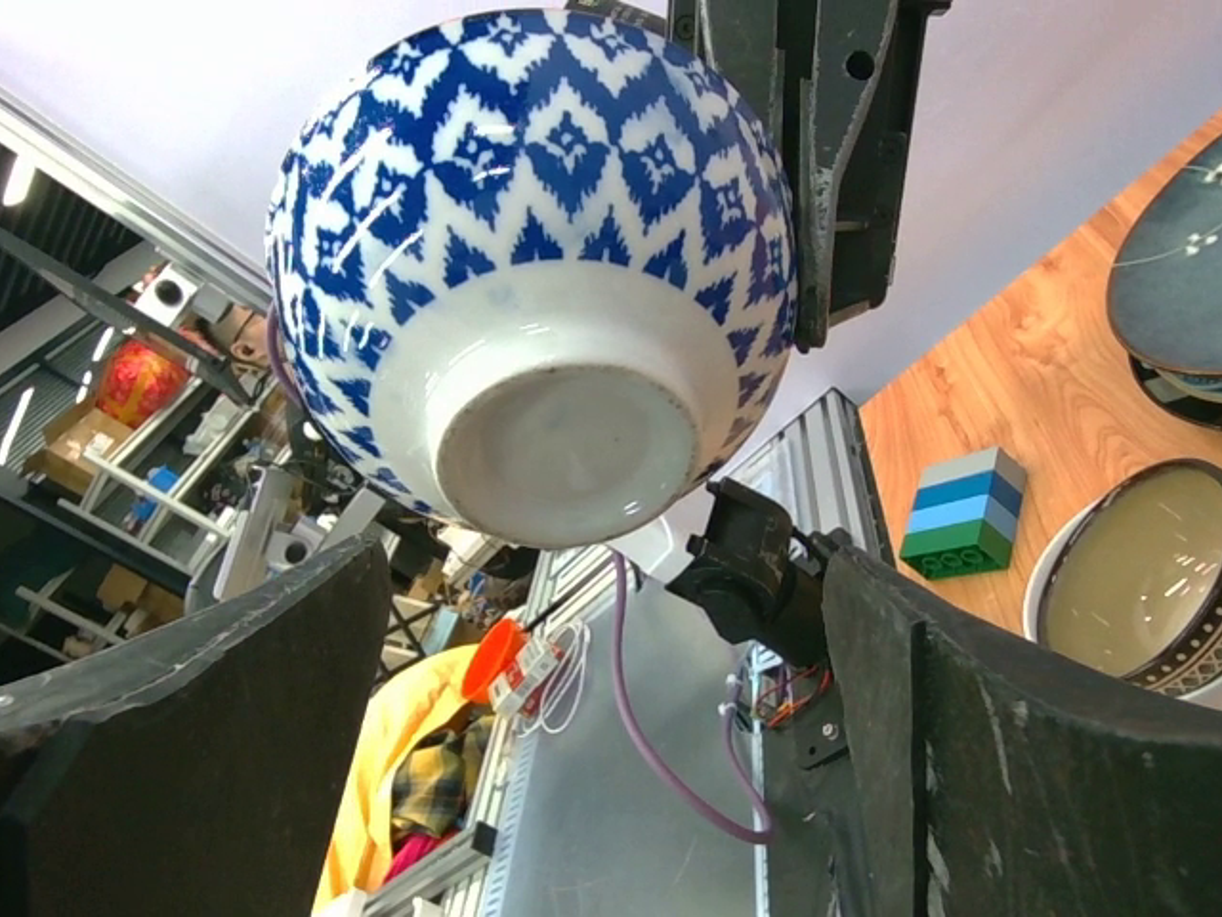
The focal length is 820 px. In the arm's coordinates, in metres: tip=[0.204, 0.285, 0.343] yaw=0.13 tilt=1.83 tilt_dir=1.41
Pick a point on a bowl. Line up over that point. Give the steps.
Bowl: pixel (535, 249)
Spot straight below the gripper: (604, 552)
Gap right in the image: about 0.032 m, ignoring height (the point only appears left of the landing spot because of the viewpoint)
Gap up in the image: about 0.009 m
Image right, in the arm's axes = (cos(yaw), sin(yaw)) = (cos(0.13), sin(0.13)) = (0.992, 0.130)
Image up, in the arm's axes = (-sin(yaw), cos(yaw)) = (-0.130, 0.992)
Move = gap right * image right + gap up * image up = 0.032 * (0.992, 0.130) + 0.009 * (-0.130, 0.992) = (0.031, 0.013) m
New position = tip + move = (0.204, 0.285) + (0.031, 0.013) = (0.235, 0.298) m
Length of the move = sqrt(0.031^2 + 0.013^2) = 0.034 m
Lined up to begin with (within 0.02 m)? 0.034 >= 0.02, so no
